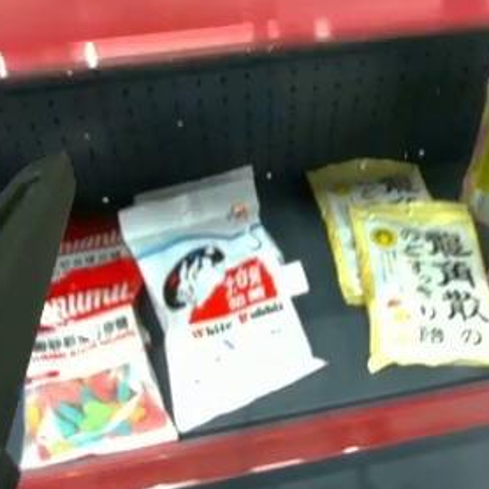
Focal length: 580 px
Compared to 8 cm, is the yellow bag at <430, 303> wider? Answer in JSON.
=> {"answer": true}
How far back from the lens is the yellow bag at <430, 303> in cm? Answer in JSON.
=> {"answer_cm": 55.1}
